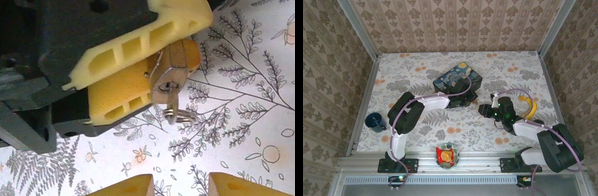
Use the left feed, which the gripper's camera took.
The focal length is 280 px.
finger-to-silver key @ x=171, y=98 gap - 4.6 centimeters
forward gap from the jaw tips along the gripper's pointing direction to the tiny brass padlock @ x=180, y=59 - 3.2 centimeters
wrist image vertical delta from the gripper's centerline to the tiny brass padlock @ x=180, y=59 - Up 3.4 centimeters
